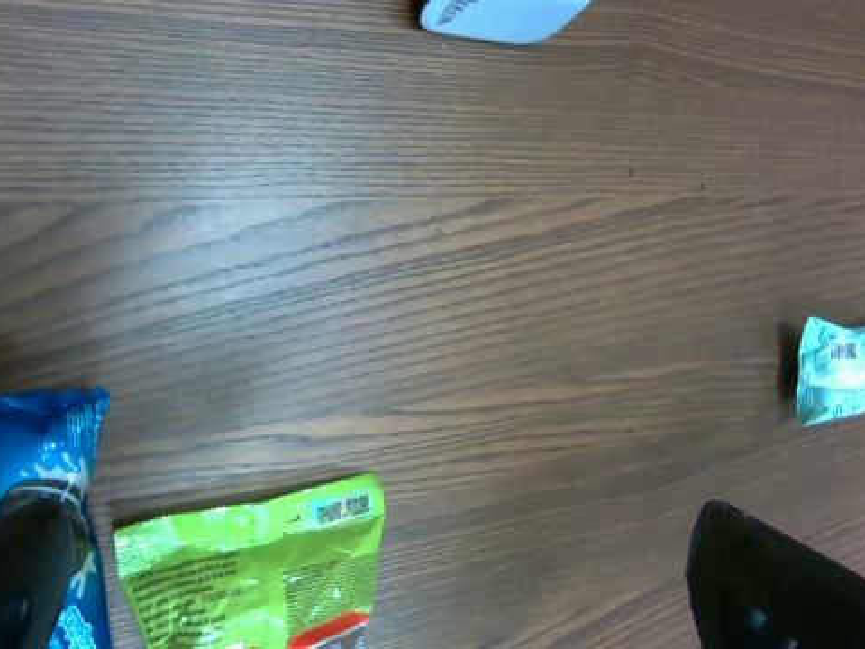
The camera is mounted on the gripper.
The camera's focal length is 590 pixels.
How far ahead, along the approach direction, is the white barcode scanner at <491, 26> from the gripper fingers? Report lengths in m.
0.30 m.

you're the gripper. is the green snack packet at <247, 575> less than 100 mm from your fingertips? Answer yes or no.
No.

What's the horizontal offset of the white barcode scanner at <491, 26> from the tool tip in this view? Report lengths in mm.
Right: 68 mm.

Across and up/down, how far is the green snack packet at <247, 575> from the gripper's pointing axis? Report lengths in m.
Left: 0.06 m; down: 0.18 m.

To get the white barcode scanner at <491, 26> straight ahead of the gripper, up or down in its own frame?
Up.

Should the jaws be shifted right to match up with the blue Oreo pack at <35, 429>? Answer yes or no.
No.

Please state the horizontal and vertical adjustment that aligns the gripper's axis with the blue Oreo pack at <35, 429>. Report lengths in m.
Left: 0.14 m; down: 0.08 m.

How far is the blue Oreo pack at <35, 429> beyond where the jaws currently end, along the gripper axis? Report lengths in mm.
134 mm.

